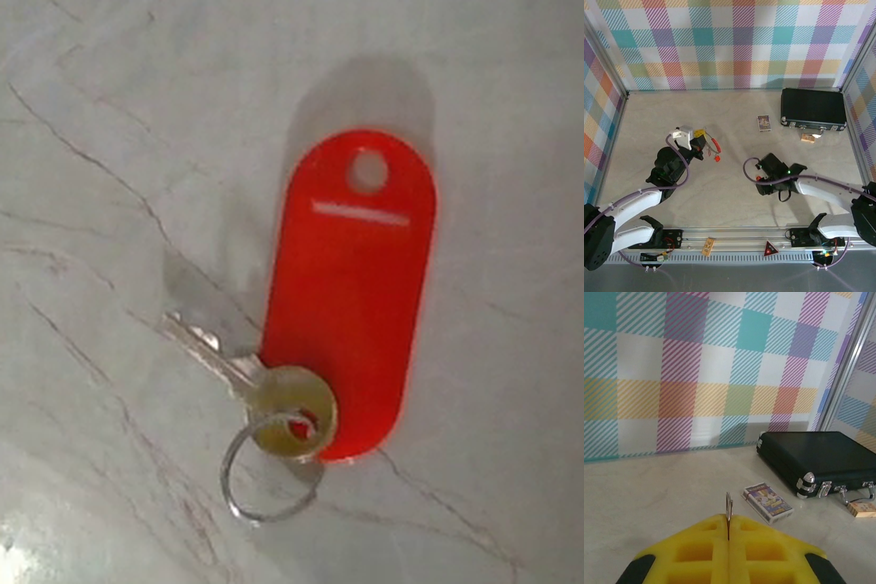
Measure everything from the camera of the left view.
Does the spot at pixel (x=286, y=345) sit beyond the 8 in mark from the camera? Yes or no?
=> no
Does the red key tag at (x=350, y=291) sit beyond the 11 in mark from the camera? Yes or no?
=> no
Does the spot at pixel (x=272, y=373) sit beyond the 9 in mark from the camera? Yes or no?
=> no
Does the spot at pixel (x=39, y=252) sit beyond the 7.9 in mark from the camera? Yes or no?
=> no
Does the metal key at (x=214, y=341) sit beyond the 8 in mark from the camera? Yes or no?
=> no
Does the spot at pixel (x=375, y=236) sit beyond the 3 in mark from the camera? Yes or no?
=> yes
